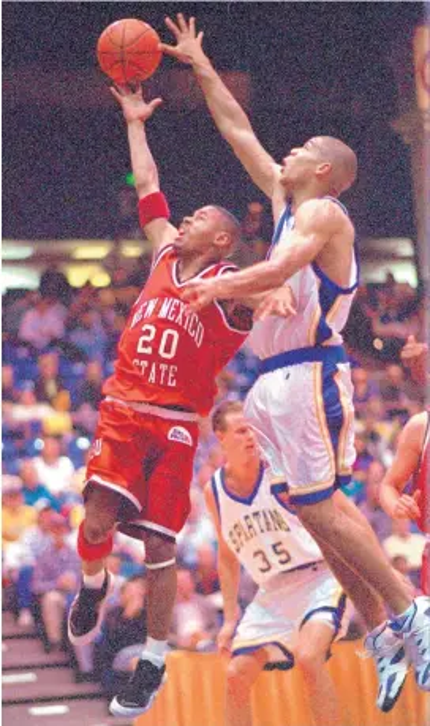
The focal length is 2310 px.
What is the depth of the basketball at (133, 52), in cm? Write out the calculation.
Opposite edges: (127, 18), (127, 86)
Physical size ≈ 27.0 cm
Apparent size = 86 - 18 = 68 px
Distance from the camera = focal length * physical size / apparent size = 2310 * 27.0 / 68 = 917.2 cm
